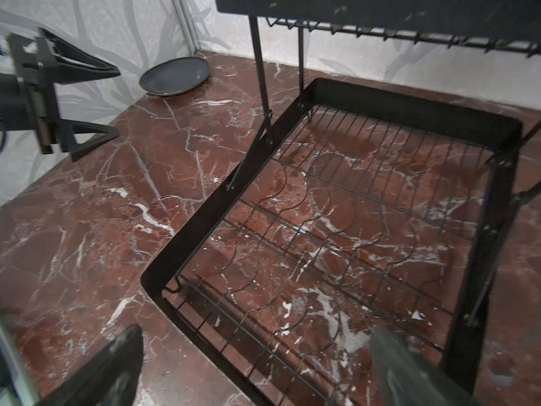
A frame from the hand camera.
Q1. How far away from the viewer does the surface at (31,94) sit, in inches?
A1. Somewhere near 8.9 in.

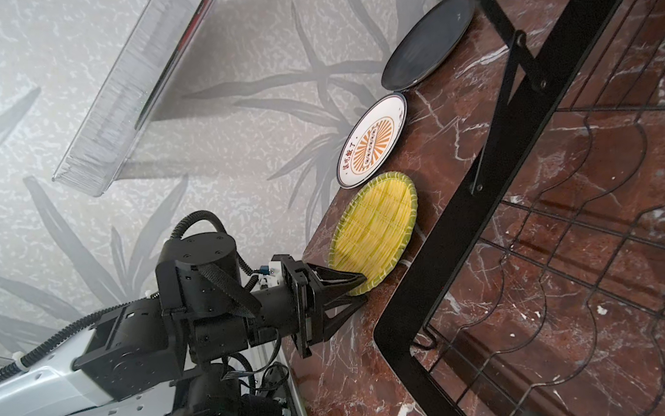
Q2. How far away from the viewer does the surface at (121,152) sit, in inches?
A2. Somewhere near 20.4 in.

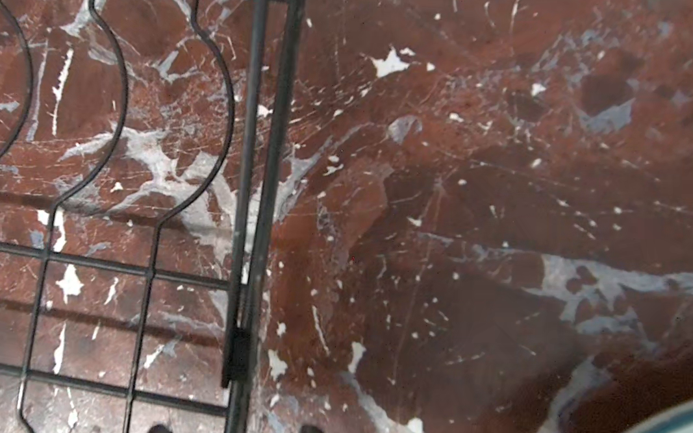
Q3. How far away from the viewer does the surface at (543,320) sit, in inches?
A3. Somewhere near 6.9 in.

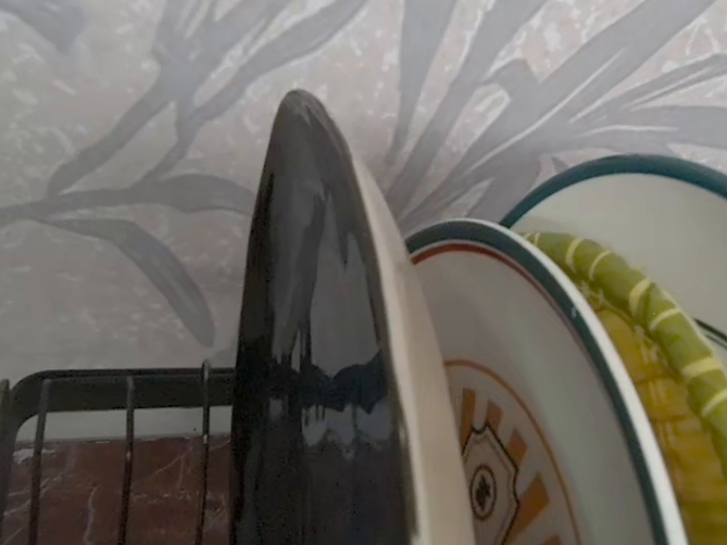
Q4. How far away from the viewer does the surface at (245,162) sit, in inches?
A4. Somewhere near 17.3 in.

